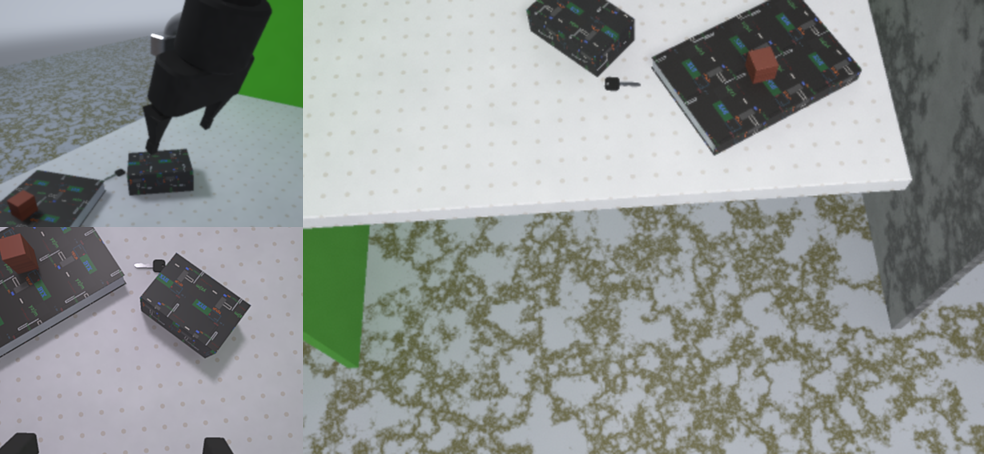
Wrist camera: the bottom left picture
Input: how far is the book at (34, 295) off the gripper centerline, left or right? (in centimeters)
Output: 13.5 centimeters left
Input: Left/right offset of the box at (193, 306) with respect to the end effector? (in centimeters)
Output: 6.6 centimeters right
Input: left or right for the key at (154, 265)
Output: Right
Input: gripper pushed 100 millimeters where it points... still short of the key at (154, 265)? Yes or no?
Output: Yes
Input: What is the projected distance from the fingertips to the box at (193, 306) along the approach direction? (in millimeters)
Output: 159 millimeters
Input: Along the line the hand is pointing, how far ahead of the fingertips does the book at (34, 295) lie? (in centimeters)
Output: 18.7 centimeters
